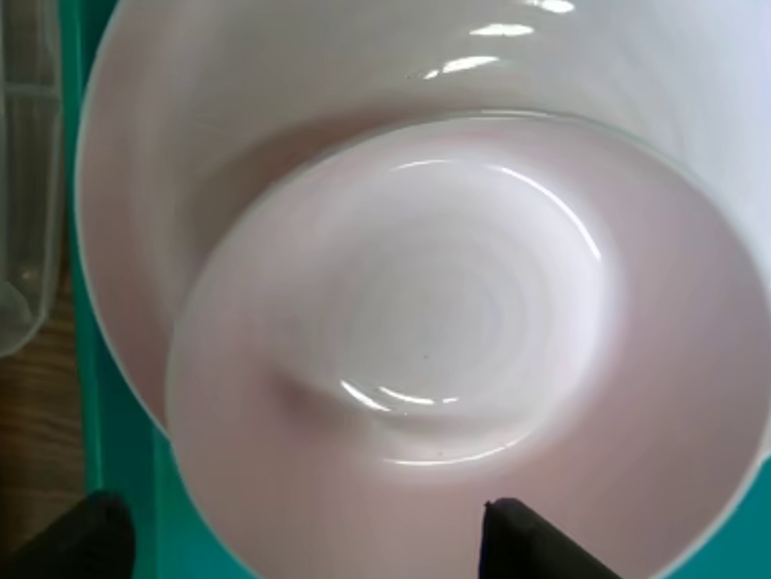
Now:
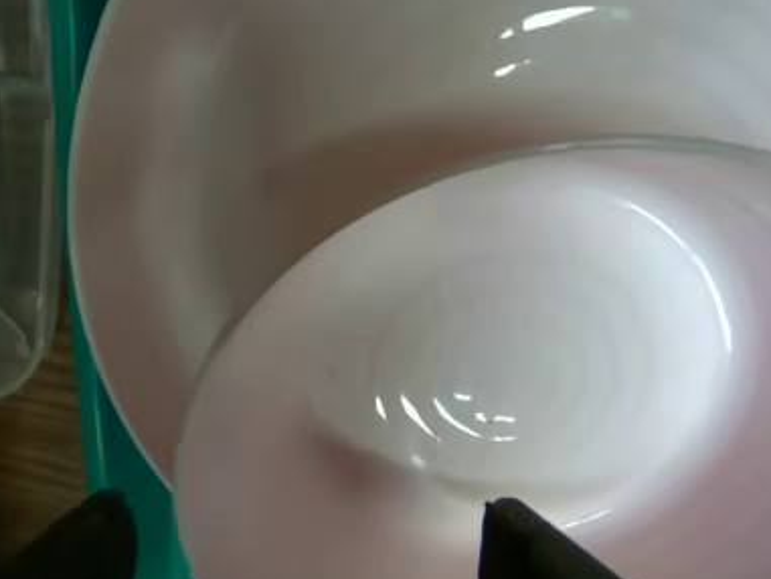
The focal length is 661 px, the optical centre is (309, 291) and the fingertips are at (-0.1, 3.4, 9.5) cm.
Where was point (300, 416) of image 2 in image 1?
[263, 361]
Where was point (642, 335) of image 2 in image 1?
[534, 283]
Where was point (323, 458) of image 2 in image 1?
[284, 397]
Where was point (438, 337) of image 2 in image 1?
[371, 290]
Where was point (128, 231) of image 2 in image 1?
[122, 206]
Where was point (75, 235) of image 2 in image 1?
[81, 210]
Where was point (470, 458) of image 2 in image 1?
[407, 396]
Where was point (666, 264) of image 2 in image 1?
[555, 226]
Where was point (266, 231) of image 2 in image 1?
[231, 206]
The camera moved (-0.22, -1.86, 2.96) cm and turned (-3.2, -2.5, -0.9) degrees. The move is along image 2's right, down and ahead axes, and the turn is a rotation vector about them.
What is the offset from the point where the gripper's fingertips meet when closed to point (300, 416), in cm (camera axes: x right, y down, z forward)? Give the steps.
Same point in image 1: (263, 361)
Lens distortion: small
With the camera's turn undone = (263, 361) rotated by (3.2, 2.5, 0.9) degrees = (291, 323)
Disparity in y = 323 - 416 = -93 px
Pixels from centre = 323 - 291 = 32 px
Depth = (focal length * move down - pixels from centre * move ahead) / disparity = (661 * (-1.86) - 32 * 2.96) / (-93) = (-1229.46 - 94.72) / (-93) = -1324.18 / (-93) = 14.2 cm
Right of the camera = (x - centre x) * depth / focal length = (300 - 309) * 14.2 / 661 = -0.2 cm
Down from the camera = (y - centre y) * depth / focal length = (416 - 291) * 14.2 / 661 = 2.7 cm
From the fingertips = (right, down, depth) - fingertips = (-0.2, 2.7, 14.2) - (-0.1, 3.4, 9.5) = (-0.1, -0.7, 4.7) cm
Between the fingers? no
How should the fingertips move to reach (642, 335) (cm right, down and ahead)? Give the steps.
Same point in image 1: (534, 283)
Lens distortion: small
With the camera's turn undone = (534, 283) rotated by (3.2, 2.5, 0.9) degrees = (568, 249)
Disparity in y = 249 - 335 = -86 px
Pixels from centre = 249 - 291 = -42 px
Depth = (focal length * move down - pixels from centre * move ahead) / disparity = (661 * (-1.86) - (-42) * 2.96) / (-86) = (-1229.46 - (-124.32)) / (-86) = -1105.14 / (-86) = 12.9 cm
Right of the camera = (x - centre x) * depth / focal length = (642 - 309) * 12.9 / 661 = 6.5 cm
Down from the camera = (y - centre y) * depth / focal length = (335 - 291) * 12.9 / 661 = 0.9 cm
From the fingertips = (right, down, depth) - fingertips = (6.5, 0.9, 12.9) - (-0.1, 3.4, 9.5) = (6.6, -2.5, 3.4) cm
Between the fingers? no
